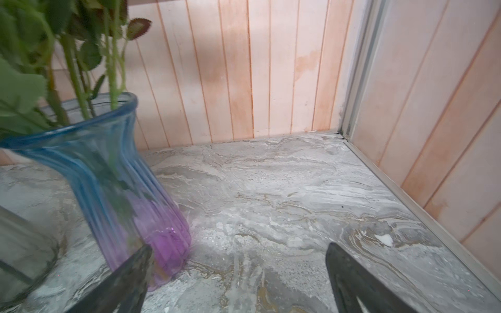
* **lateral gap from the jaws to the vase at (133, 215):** left: 0.110 meters
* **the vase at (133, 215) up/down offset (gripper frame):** down: 0.053 meters
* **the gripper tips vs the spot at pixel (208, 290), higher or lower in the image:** higher
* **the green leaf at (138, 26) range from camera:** 0.175 meters
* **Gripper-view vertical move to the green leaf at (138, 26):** up
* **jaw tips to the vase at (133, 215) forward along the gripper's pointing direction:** 0.079 meters
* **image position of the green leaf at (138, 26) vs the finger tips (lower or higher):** higher
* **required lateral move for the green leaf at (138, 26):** left
